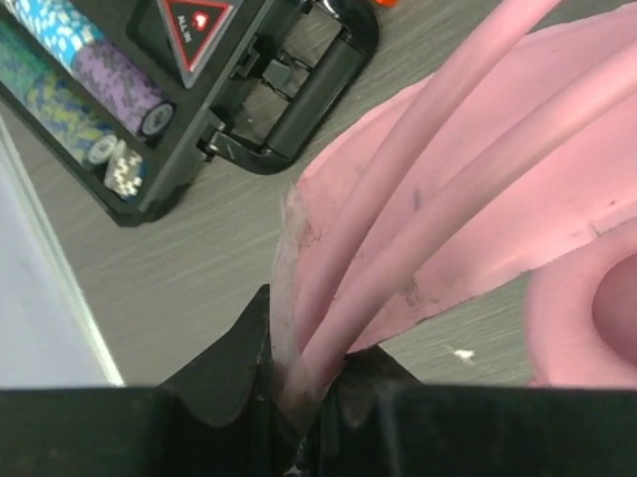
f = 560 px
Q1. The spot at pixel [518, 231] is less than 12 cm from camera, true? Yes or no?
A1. yes

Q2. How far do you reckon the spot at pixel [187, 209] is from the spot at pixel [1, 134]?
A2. 245 mm

